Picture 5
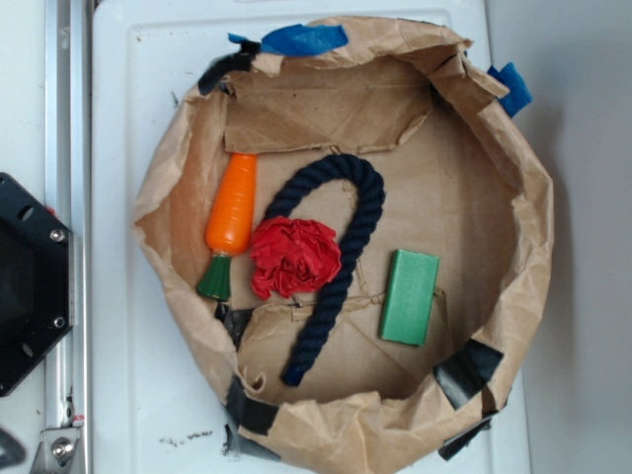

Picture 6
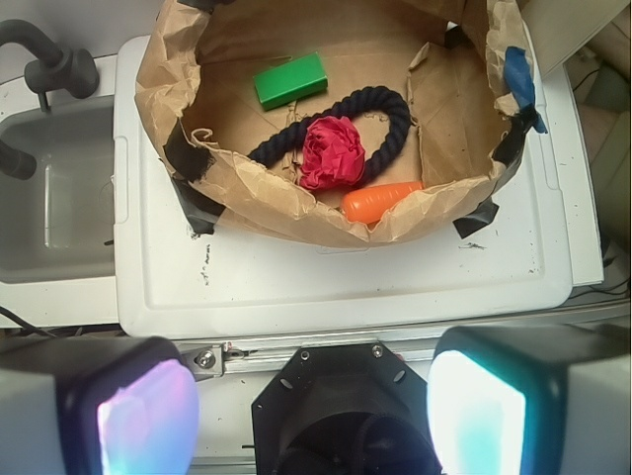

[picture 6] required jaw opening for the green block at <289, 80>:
3.3 centimeters
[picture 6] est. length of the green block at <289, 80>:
6.2 centimeters
